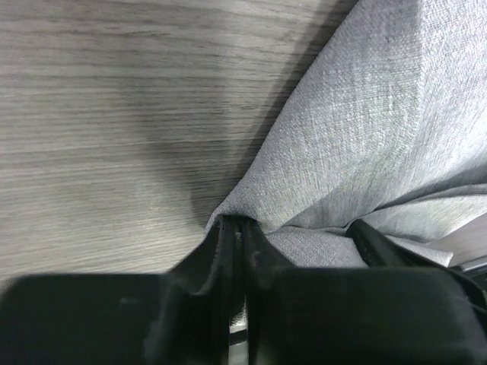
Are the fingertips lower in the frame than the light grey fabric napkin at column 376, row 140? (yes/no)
Yes.
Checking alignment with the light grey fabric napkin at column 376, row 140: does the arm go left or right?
I'm going with right.
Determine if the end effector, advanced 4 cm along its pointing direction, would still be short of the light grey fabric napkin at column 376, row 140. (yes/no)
no
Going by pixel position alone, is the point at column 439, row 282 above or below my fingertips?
In the photo, the point at column 439, row 282 is below the fingertips.
